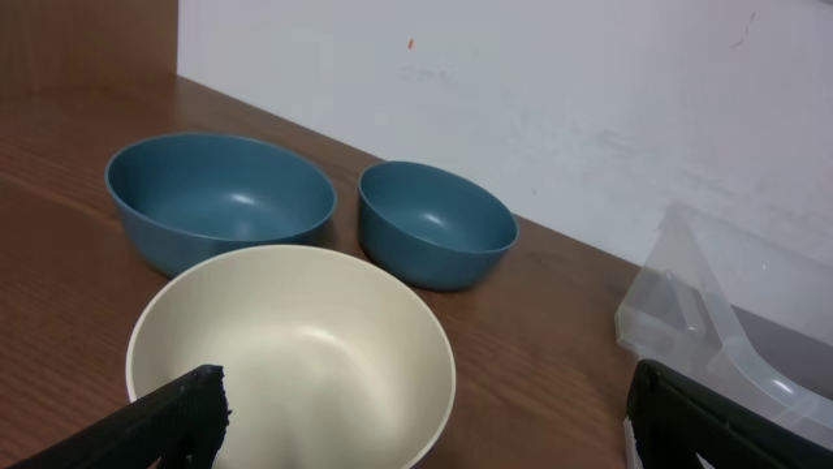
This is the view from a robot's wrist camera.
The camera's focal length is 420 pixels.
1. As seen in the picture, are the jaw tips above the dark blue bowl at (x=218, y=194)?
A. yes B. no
B
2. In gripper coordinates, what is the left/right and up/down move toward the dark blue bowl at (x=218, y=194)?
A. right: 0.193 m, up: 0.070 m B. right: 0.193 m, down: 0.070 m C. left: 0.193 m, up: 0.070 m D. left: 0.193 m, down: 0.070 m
D
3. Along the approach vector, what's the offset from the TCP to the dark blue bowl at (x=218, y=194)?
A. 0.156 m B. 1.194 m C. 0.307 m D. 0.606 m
C
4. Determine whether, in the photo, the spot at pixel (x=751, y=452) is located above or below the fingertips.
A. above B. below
B
